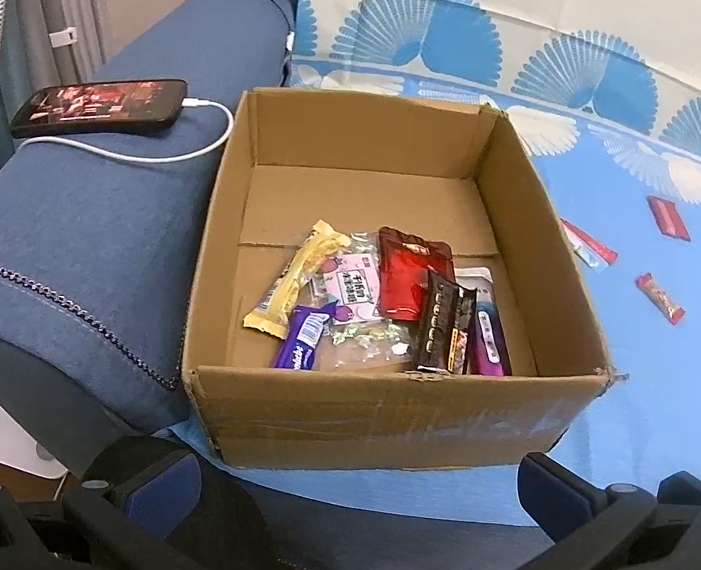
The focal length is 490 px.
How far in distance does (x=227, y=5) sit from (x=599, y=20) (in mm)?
566

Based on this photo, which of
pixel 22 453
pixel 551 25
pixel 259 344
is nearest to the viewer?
pixel 259 344

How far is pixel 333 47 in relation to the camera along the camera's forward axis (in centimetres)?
71.0

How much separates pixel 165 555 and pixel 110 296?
0.876 ft

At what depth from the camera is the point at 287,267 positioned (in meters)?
0.416

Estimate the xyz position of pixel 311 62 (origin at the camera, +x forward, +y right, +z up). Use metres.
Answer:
(0.726, -0.064, 0.357)

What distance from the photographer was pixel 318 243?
429 mm

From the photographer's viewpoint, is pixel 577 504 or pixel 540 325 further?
pixel 540 325

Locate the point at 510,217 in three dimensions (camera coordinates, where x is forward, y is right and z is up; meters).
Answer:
(0.474, 0.160, 0.071)

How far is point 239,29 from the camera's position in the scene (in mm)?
562

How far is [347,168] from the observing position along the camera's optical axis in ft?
1.825

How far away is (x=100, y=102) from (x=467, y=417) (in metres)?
0.394

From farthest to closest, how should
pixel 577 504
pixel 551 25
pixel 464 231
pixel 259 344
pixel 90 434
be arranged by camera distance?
pixel 551 25 → pixel 464 231 → pixel 259 344 → pixel 90 434 → pixel 577 504

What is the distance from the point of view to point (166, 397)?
337mm

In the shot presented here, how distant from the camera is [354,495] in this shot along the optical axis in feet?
1.162

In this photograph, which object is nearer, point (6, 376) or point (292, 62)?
point (6, 376)

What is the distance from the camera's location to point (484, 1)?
2.112ft

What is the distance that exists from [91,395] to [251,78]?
40.9cm

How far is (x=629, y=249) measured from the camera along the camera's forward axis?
1.845ft

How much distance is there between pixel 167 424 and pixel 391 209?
1.033 ft

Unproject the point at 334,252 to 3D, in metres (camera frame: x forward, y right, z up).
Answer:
(0.444, -0.015, 0.030)

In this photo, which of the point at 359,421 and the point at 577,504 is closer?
the point at 577,504

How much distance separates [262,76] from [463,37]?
1.085ft
